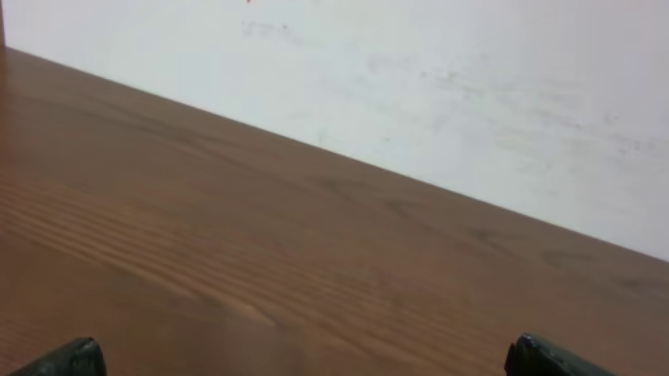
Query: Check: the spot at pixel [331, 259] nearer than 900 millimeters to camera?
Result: Yes
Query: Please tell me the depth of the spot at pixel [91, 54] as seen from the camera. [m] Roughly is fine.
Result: 0.60 meters
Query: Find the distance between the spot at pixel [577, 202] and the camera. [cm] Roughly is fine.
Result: 61 centimeters
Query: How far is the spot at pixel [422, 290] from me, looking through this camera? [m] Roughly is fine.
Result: 0.41 meters
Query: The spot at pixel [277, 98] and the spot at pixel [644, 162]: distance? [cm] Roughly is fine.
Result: 49 centimeters
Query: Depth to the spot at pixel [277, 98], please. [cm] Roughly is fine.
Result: 60 centimeters
